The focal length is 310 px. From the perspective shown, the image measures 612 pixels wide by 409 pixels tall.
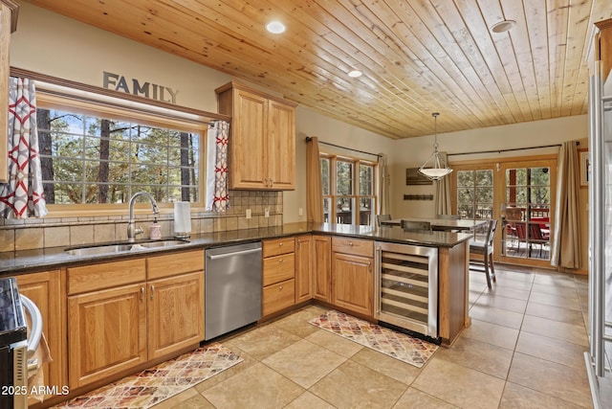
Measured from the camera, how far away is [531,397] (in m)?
1.91

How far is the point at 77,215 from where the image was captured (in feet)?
7.77

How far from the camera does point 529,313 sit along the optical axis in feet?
10.7

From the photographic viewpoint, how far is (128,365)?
81.7 inches

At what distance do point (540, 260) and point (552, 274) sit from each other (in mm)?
500

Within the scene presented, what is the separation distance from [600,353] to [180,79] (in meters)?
3.66

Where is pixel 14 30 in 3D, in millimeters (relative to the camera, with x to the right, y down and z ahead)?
(-1786, -1068, 1872)

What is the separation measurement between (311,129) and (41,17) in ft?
10.5

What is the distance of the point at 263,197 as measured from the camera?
12.3 feet

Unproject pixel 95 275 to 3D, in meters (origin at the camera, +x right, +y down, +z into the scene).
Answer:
(-1.32, 0.44, 1.91)

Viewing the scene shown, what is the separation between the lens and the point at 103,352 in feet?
6.43

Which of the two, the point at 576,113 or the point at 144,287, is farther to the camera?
the point at 576,113

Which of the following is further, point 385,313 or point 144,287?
point 385,313

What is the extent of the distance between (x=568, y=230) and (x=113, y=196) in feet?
20.8

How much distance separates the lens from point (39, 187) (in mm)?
2051

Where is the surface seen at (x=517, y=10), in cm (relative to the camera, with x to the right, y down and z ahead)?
(152, -139, 219)

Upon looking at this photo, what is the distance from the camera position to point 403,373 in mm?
2176

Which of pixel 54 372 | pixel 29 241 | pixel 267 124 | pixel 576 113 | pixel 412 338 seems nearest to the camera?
pixel 54 372

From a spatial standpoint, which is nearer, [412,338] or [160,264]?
[160,264]

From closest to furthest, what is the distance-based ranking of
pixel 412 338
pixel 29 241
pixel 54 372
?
1. pixel 54 372
2. pixel 29 241
3. pixel 412 338

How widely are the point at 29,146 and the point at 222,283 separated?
164cm

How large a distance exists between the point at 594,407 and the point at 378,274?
160cm

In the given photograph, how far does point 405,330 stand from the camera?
111 inches
